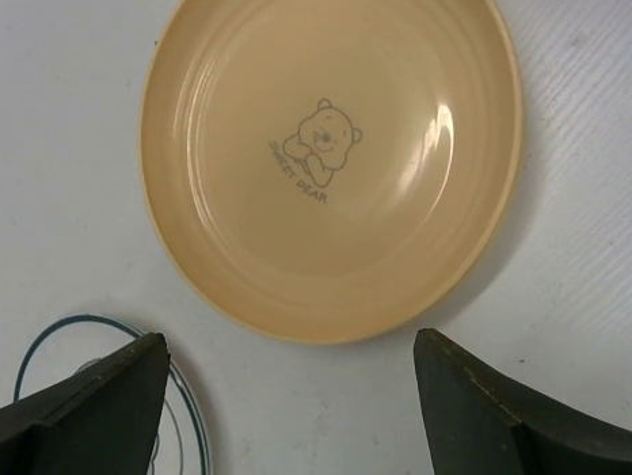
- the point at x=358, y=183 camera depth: 26.7cm
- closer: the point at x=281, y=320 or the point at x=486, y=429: The point at x=486, y=429
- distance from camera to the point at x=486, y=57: 22.8cm
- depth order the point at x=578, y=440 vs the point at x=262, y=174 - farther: The point at x=262, y=174
